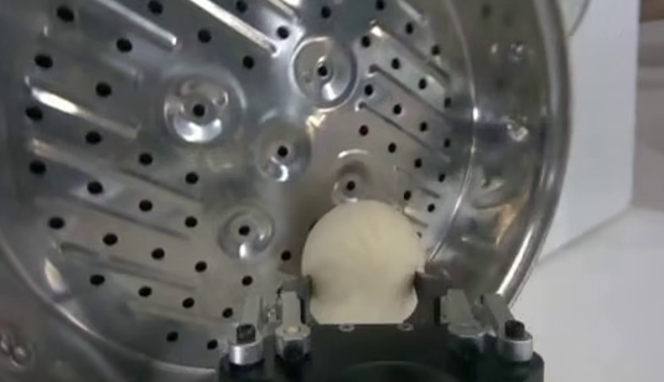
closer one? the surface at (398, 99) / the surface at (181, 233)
the surface at (181, 233)
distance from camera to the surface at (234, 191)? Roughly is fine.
9in
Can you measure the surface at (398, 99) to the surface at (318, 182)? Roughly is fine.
3in
